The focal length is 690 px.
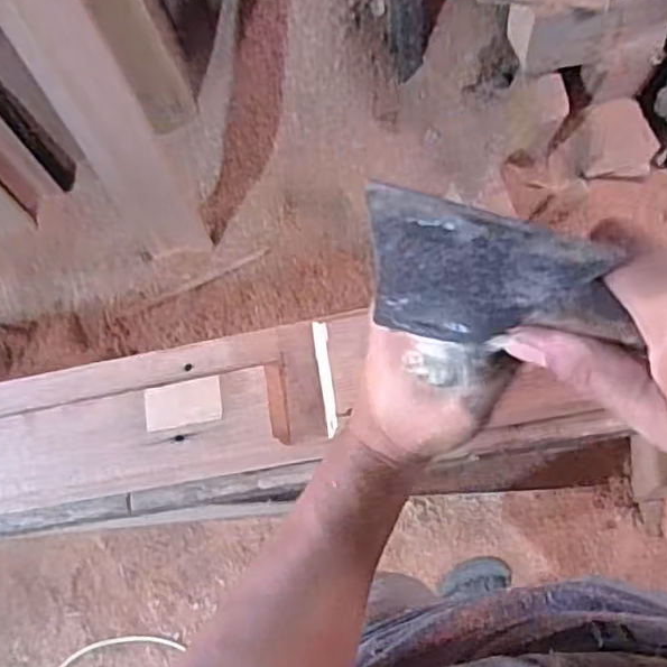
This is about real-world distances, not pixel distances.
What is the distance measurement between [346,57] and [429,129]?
0.553 ft

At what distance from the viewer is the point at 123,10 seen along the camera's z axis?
3.443 feet

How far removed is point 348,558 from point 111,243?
1046 millimetres

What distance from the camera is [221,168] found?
1.287 meters

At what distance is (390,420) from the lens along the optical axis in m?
0.347

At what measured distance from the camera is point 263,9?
3.881 feet

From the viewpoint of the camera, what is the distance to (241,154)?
126.2cm

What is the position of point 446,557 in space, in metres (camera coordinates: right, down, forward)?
(0.213, 0.426, 1.217)

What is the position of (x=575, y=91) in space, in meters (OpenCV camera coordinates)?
(0.376, -0.350, 1.146)

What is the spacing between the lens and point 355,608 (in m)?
0.357

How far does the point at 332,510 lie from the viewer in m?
0.352

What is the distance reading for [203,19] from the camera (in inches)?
47.95

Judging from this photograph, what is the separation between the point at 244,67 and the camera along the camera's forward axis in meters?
1.227

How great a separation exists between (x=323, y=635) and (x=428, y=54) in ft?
3.424

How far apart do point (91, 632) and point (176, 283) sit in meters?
0.723

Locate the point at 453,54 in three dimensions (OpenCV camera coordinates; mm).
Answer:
(192, -412, 1184)
